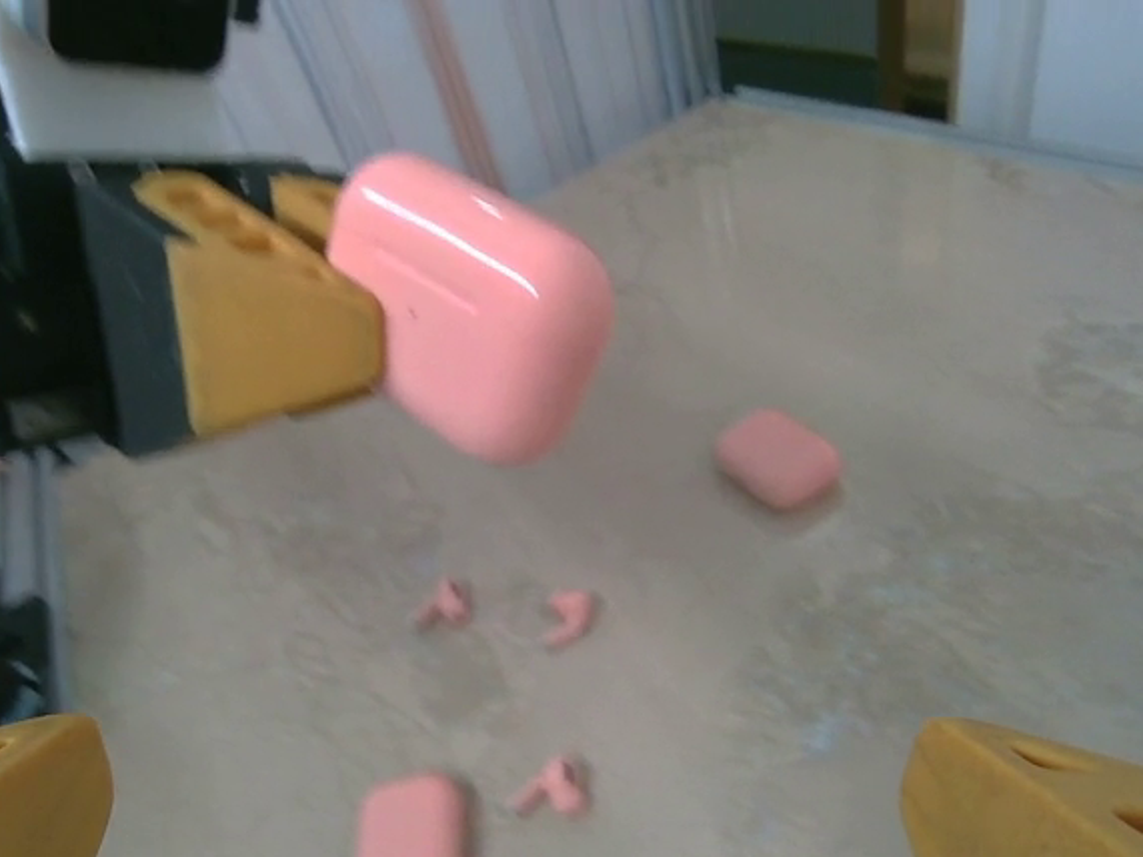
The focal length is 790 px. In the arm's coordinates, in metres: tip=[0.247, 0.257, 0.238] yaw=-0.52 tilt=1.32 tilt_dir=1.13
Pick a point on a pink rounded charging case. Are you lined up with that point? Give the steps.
Pink rounded charging case: at (467, 305)
Spot straight below the gripper: below the picture
Offset right in the picture: about 0.001 m
Offset up in the picture: about 0.069 m
Picture right, in the arm's axes = (cos(yaw), sin(yaw)) = (cos(-0.52), sin(-0.52)) = (0.868, -0.497)
Picture up, in the arm's axes = (-sin(yaw), cos(yaw)) = (0.497, 0.868)
Move = offset right * picture right + offset up * picture up = 0.001 * (0.868, -0.497) + 0.069 * (0.497, 0.868) = (0.035, 0.059) m
New position = tip + move = (0.247, 0.257) + (0.035, 0.059) = (0.282, 0.316) m
Distance to move = sqrt(0.035^2 + 0.059^2) = 0.069 m
Lined up (within 0.02 m)? 0.069 >= 0.02, so no
